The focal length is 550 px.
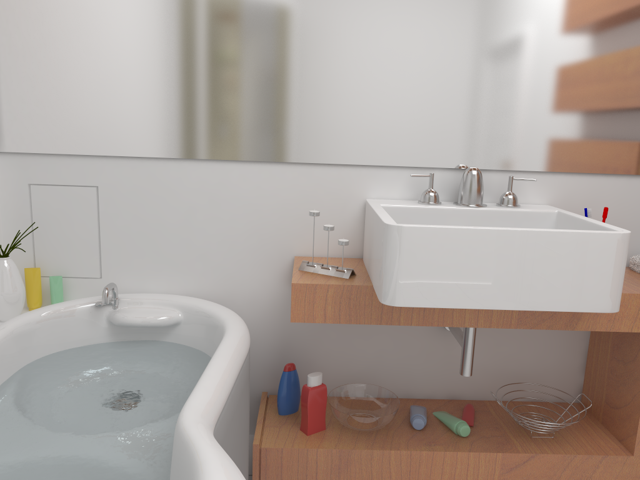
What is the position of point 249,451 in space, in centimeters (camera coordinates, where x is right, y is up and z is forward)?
(-26, -77, 202)

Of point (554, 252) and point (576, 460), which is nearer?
point (554, 252)

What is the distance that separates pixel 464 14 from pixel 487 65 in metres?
0.18

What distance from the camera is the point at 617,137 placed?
1.92 meters

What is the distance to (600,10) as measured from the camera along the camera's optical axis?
184 cm

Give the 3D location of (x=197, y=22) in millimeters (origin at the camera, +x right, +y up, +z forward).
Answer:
(-402, 717, 1823)

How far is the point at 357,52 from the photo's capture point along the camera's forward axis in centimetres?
185

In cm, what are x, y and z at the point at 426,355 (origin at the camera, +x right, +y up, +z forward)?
(40, -43, 208)

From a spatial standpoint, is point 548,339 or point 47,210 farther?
point 548,339

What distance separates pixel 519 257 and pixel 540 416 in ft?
2.65

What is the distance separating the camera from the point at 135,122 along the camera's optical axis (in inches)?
74.1

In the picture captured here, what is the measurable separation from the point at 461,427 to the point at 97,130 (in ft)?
5.18

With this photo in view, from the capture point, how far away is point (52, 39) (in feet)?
5.99

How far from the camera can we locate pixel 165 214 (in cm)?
195

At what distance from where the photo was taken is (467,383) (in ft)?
6.90

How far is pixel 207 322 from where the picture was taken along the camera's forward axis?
1.81 metres

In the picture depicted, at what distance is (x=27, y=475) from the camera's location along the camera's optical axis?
1148 mm

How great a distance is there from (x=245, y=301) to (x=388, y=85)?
0.91 m

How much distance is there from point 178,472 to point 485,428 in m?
1.22

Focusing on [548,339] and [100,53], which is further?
[548,339]

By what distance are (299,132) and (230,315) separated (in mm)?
660

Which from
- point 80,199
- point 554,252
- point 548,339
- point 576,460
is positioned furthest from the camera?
point 548,339

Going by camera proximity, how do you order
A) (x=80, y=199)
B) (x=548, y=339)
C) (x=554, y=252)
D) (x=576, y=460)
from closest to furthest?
(x=554, y=252), (x=576, y=460), (x=80, y=199), (x=548, y=339)
